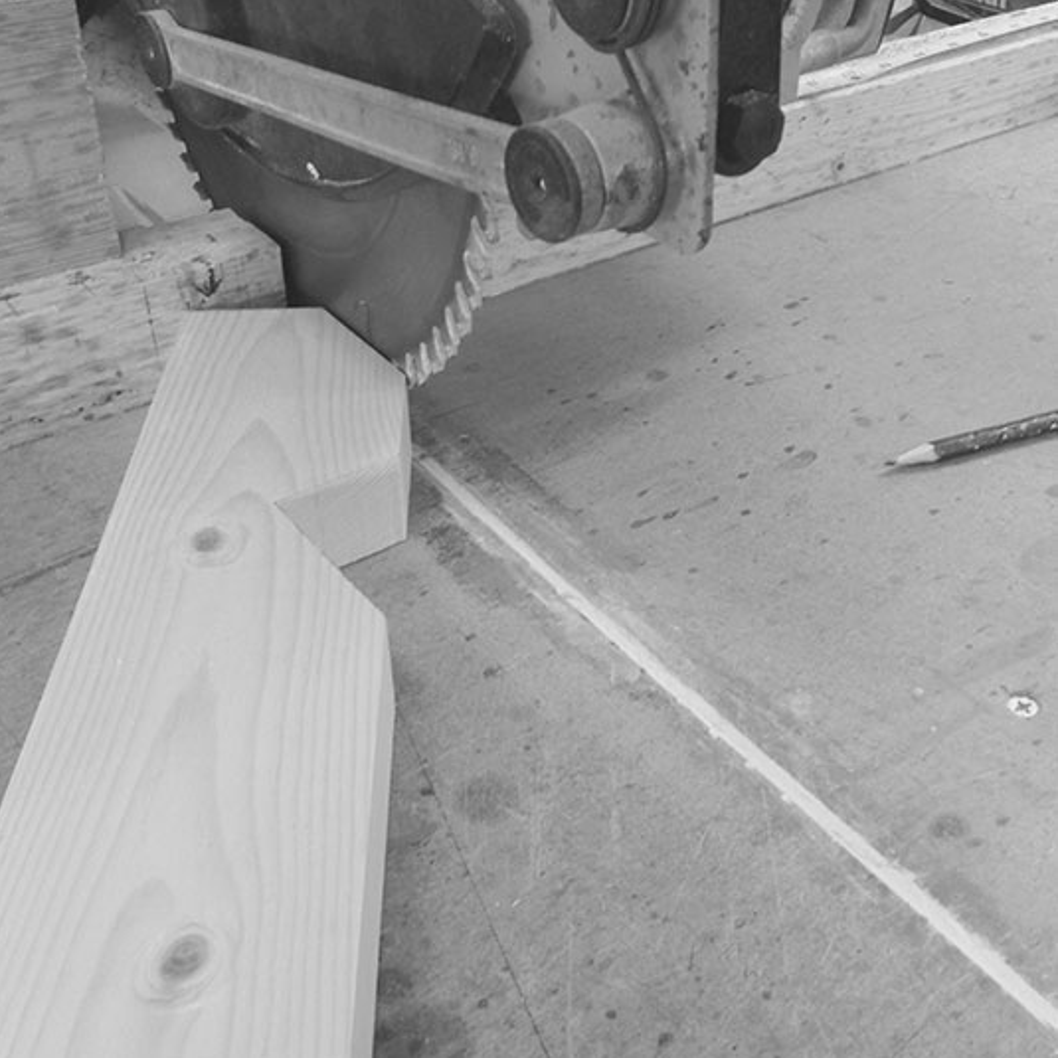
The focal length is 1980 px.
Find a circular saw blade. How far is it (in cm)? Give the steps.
Position in the image: (362, 246)
Edges: (176, 127), (473, 309)
Span in the image = √((473 − 176)² + (309 − 127)²) = 348 px
Actual span ≈ 13.6 cm
Depth = focal length × actual span / span in the image = 1980 × 13.6 / 348 = 77.4 cm
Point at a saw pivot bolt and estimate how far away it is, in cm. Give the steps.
Position in the image: (586, 171)
Edges: (509, 186), (663, 157)
Span in the image = √((663 − 509)² + (186 − 157)²) = 157 px
Actual span ≈ 4.9 cm
Depth = focal length × actual span / span in the image = 1980 × 4.9 / 157 = 61.8 cm
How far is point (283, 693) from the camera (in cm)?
62.5
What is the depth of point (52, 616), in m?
0.713
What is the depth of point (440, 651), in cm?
69.5
